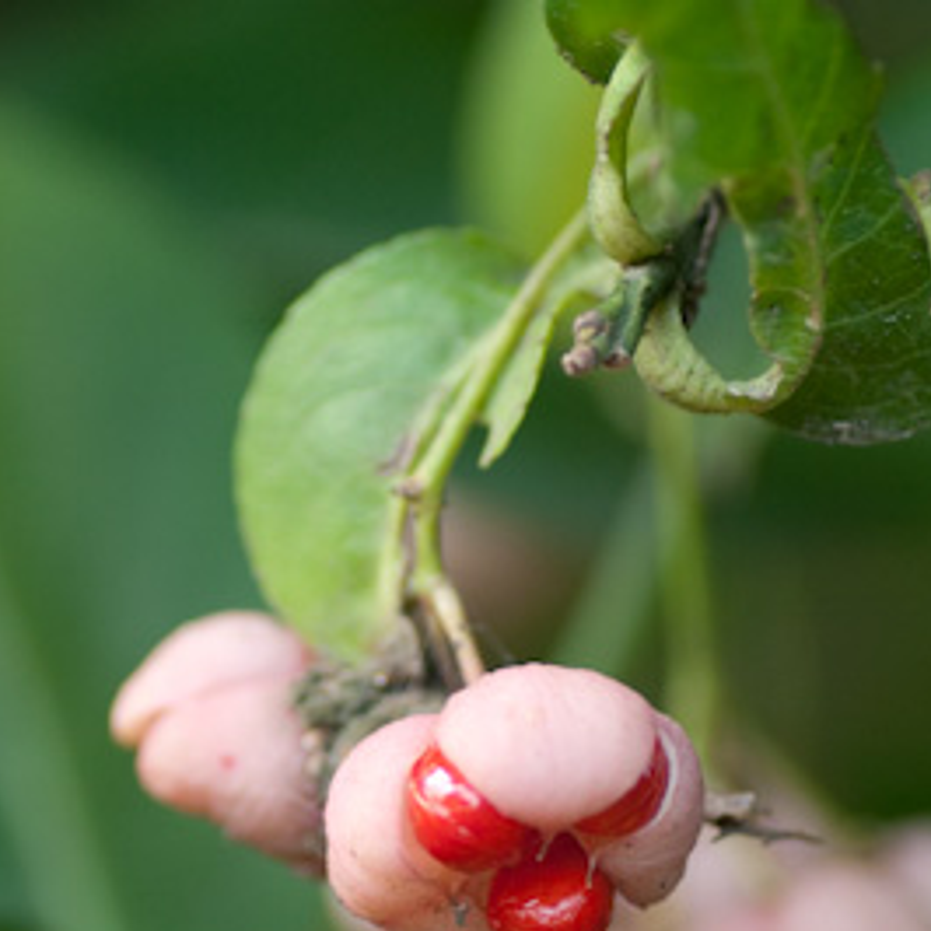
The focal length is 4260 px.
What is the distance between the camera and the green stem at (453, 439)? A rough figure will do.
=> approx. 12cm
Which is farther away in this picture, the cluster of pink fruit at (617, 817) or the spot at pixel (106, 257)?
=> the spot at pixel (106, 257)
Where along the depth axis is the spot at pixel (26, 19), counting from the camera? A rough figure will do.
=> approx. 22cm
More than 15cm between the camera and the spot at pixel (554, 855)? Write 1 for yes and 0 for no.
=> 0
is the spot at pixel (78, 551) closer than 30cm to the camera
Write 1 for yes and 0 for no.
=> 1
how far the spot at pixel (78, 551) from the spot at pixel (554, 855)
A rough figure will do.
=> approx. 7cm
